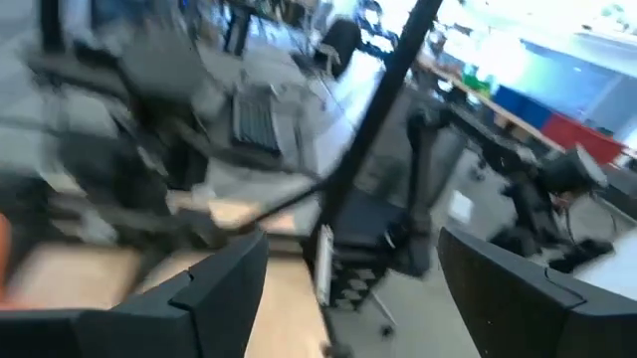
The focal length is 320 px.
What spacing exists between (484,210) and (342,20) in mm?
2633

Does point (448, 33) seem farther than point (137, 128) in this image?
Yes

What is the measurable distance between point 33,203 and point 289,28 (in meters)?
4.219

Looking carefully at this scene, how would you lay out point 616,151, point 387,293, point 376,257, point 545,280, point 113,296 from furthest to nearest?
point 616,151
point 387,293
point 376,257
point 113,296
point 545,280

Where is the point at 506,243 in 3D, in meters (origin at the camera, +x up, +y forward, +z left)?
(-0.117, 0.612, -0.354)

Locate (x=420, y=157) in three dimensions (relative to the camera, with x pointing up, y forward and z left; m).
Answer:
(0.060, 0.783, -0.241)

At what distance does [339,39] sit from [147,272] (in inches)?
153.69

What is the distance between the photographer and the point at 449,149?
1.566 m

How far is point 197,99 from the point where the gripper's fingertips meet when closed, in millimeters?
218

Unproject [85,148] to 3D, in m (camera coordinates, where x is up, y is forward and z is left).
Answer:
(0.024, 0.231, 0.171)

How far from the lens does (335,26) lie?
3709 mm

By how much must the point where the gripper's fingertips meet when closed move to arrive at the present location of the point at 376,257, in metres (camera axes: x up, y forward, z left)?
(-0.174, 0.719, -0.133)

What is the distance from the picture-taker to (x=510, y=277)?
71 millimetres

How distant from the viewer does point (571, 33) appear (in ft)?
14.243

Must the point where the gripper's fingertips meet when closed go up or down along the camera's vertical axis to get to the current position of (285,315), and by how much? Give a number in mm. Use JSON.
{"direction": "down", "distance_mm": 234}

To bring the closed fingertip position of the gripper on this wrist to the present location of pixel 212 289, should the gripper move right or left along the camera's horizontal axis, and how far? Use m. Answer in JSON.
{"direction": "left", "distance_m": 0.032}

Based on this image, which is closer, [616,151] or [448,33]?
[616,151]

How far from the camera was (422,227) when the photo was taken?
77.2 cm

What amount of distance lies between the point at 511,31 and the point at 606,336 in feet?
18.836

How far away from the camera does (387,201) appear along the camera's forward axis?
176.6 cm

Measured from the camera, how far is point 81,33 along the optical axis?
83.0cm

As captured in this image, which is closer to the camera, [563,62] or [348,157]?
[348,157]

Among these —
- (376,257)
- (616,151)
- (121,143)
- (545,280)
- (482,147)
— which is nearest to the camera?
(545,280)

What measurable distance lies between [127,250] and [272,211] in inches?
10.82

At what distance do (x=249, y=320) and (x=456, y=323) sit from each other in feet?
7.242

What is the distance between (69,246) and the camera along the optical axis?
55.8cm

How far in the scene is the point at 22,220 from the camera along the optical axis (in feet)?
0.830
